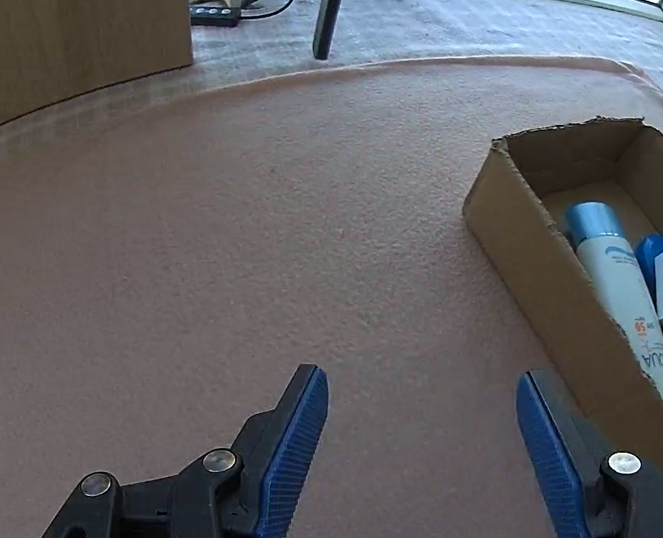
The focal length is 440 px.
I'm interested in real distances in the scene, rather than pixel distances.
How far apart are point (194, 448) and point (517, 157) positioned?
0.782ft

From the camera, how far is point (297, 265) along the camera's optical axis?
247mm

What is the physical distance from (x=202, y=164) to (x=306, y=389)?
0.710 feet

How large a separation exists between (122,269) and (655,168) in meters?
0.378

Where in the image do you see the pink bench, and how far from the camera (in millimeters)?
[204, 236], 253 millimeters

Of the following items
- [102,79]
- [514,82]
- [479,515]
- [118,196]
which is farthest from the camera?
[514,82]

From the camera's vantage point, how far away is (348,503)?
183 mm

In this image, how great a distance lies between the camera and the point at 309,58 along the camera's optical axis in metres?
0.360

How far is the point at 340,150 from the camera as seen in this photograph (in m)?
0.297

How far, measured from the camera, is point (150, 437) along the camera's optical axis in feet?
0.630

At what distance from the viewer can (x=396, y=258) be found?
25.5cm

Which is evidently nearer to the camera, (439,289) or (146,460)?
(146,460)

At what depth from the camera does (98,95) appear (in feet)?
1.042

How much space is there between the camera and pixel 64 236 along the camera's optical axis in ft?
0.805

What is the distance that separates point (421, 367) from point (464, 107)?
229 mm

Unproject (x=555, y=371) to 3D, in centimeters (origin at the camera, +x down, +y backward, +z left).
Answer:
(5.9, -22.1, -12.4)

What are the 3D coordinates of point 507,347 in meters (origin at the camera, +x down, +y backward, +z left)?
(0.044, -0.229, -0.096)

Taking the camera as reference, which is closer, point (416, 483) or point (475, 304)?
point (416, 483)
